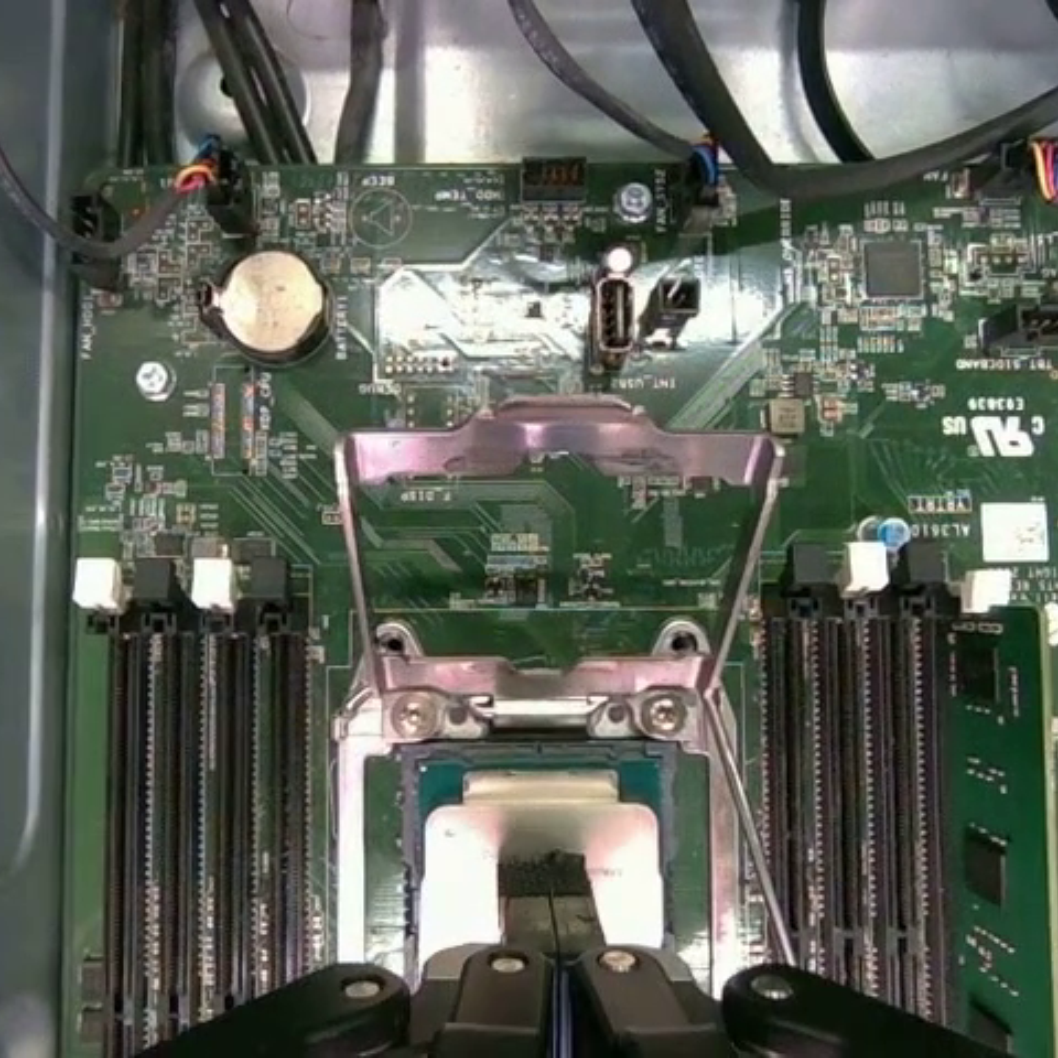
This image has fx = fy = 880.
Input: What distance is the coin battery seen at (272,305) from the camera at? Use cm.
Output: Maybe 16.7 cm.
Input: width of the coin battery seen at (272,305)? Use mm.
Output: About 23 mm, judging by the image.
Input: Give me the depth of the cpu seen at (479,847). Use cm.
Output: 15.9 cm from the camera.
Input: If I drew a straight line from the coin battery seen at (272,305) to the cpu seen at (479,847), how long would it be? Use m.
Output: Straight line: 0.108 m.
